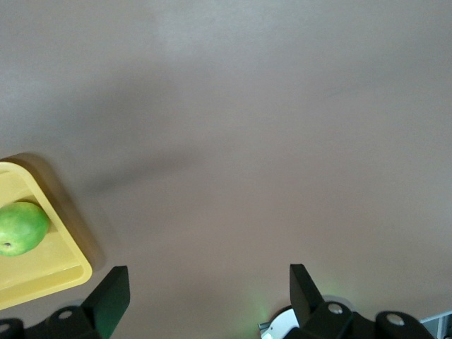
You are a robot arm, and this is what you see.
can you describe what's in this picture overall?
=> a plain greyish surface fills most of the view, with a yellow tray holding a round green fruit at the left edge. two black gripper fingers poke in along the bottom, and near the right one there's a white rounded thing and a bit of something pale blue-grey in the corner.
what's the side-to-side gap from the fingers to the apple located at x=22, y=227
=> 30.1 cm to the left
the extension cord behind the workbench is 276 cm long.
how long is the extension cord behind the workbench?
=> 276 cm
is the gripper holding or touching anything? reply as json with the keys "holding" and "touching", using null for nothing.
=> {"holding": null, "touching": null}
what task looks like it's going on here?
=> unclear, maybe moving fruit to or from a tray
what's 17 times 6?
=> 102
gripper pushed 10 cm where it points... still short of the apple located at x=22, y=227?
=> Yes
